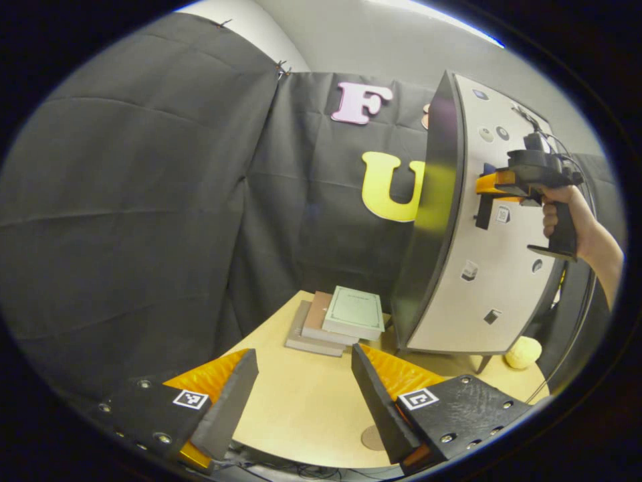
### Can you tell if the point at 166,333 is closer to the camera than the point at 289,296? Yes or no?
yes

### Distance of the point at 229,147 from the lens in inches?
30.4 inches

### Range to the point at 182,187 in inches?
24.7 inches

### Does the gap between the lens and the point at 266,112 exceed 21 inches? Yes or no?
yes

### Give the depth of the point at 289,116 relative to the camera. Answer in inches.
35.8 inches

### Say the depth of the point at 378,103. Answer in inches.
33.7 inches

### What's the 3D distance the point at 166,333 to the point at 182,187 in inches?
26.2 inches

